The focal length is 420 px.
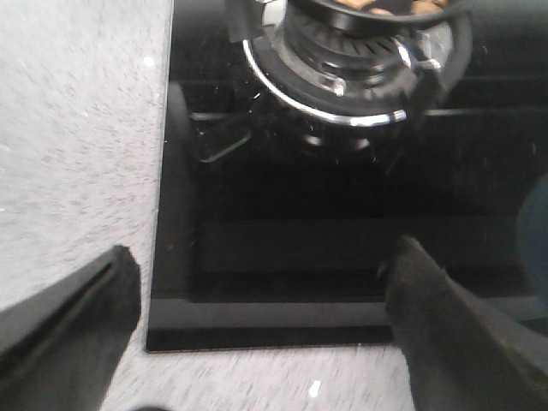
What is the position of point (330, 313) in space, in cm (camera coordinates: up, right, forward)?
(-7.8, 3.4, 25.7)

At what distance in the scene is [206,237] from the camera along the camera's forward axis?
10.77 inches

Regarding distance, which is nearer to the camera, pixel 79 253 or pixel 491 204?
pixel 79 253

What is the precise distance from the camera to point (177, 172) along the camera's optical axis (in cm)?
29.2

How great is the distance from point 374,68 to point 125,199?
19.7cm

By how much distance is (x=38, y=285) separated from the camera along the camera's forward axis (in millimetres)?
260

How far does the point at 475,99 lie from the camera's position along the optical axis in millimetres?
326

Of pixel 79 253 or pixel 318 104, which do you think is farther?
pixel 318 104

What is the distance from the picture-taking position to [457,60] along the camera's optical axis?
0.33 m

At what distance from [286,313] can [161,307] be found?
0.248 feet

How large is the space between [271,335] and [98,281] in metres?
0.18

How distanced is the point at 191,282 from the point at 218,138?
0.342 ft

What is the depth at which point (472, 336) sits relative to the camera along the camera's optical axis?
7.6cm

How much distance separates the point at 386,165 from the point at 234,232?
118 mm

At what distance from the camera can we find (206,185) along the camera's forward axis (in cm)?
28.9

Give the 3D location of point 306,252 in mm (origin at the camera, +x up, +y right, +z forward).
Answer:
(-43, 21, 272)

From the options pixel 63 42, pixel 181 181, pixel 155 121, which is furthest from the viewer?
pixel 63 42

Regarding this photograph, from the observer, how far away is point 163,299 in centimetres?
25.7

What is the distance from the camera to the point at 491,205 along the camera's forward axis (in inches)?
11.43

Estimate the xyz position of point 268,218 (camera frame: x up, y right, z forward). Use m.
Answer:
(-0.022, -0.004, 0.280)

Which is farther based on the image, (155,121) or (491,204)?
(155,121)

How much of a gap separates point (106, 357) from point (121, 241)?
0.20 metres

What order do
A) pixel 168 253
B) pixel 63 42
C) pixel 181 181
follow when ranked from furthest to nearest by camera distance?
1. pixel 63 42
2. pixel 181 181
3. pixel 168 253
